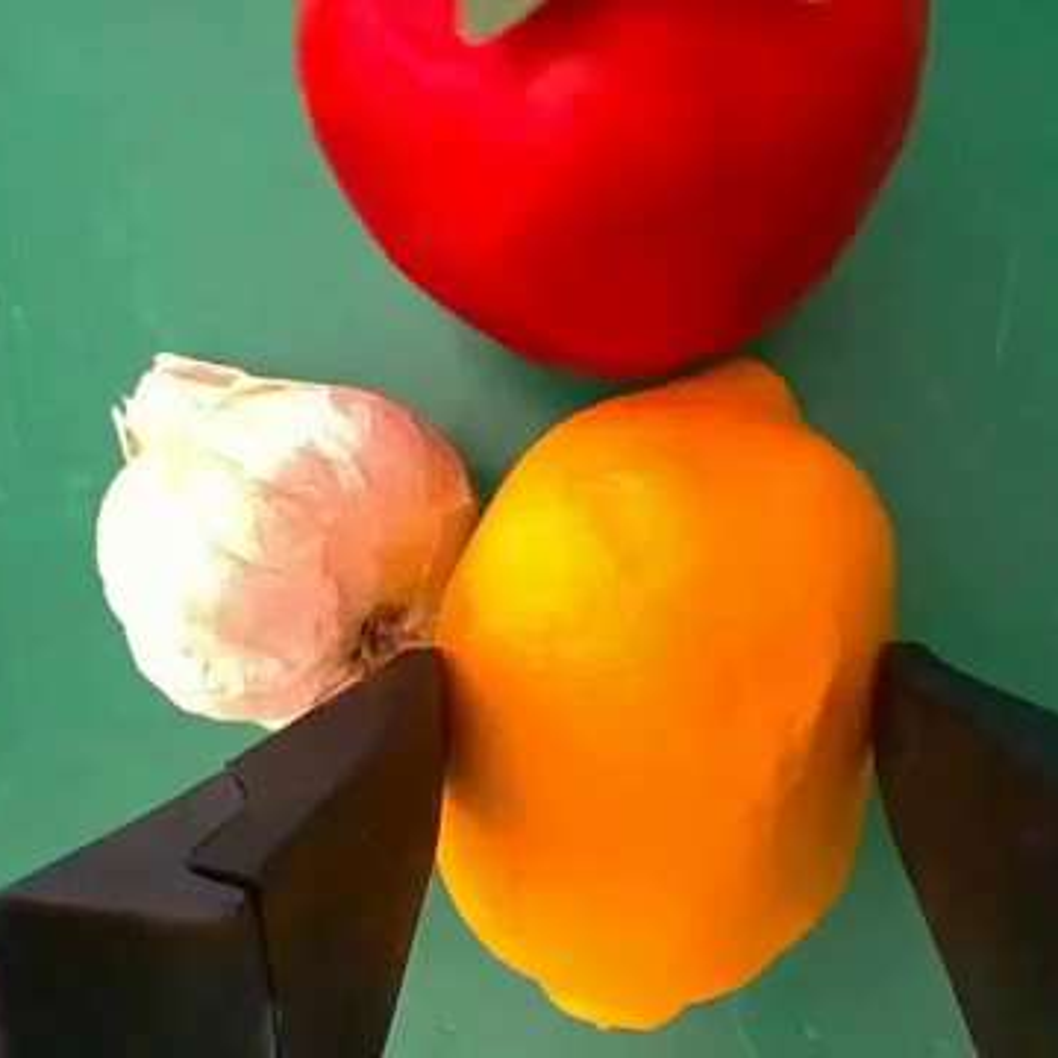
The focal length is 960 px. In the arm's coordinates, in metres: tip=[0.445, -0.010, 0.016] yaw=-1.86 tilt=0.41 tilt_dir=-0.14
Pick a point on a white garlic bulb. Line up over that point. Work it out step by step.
White garlic bulb: pixel (301, 445)
Going straight down, the gripper lands at: (669, 706)
Offset right in the image ≈ -0.041 m
Offset up in the image ≈ 0.029 m
Image right, in the arm's axes = (cos(yaw), sin(yaw)) = (cos(-1.86), sin(-1.86)) = (-0.285, -0.958)
Image up, in the arm's axes = (-sin(yaw), cos(yaw)) = (0.958, -0.285)
Move = offset right × image right + offset up × image up = -0.041 × (-0.285, -0.958) + 0.029 × (0.958, -0.285) = (0.039, 0.031) m
New position = tip + move = (0.445, -0.010) + (0.039, 0.031) = (0.484, 0.021) m
Distance to move = √(0.039² + 0.031²) = 0.050 m
Lined up before the move (within 0.02 m)? 0.050 ≥ 0.02, so no
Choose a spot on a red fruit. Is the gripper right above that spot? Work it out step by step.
Red fruit: pixel (695, 216)
Going straight down, the gripper lands at: (669, 706)
Offset right in the image ≈ 0.002 m
Offset up in the image ≈ 0.046 m
Image right, in the arm's axes = (cos(yaw), sin(yaw)) = (cos(-1.86), sin(-1.86)) = (-0.285, -0.958)
Image up, in the arm's axes = (-sin(yaw), cos(yaw)) = (0.958, -0.285)
Move = offset right × image right + offset up × image up = 0.002 × (-0.285, -0.958) + 0.046 × (0.958, -0.285) = (0.043, -0.015) m
New position = tip + move = (0.445, -0.010) + (0.043, -0.015) = (0.488, -0.025) m
Distance to move = √(0.043² + (-0.015)²) = 0.046 m
Lined up (within 0.02 m)? 0.046 ≥ 0.02, so no
